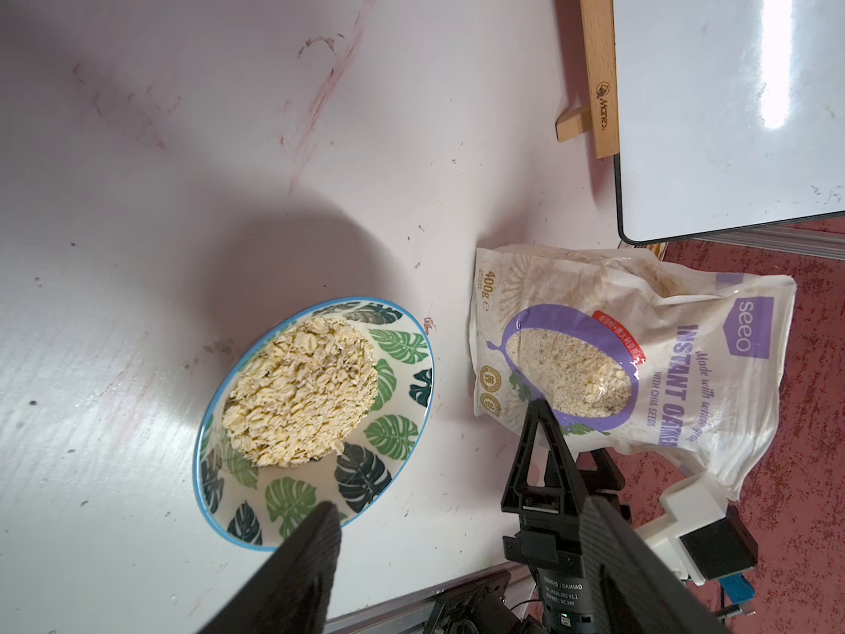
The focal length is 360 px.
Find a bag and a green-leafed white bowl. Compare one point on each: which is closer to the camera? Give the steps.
Bag: pixel (646, 344), depth: about 23.1 cm
Green-leafed white bowl: pixel (255, 503), depth: about 16.8 cm
Comparison: 16.8 < 23.1
Answer: green-leafed white bowl
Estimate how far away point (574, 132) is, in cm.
34.1
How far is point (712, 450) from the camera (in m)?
0.23
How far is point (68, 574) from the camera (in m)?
0.15
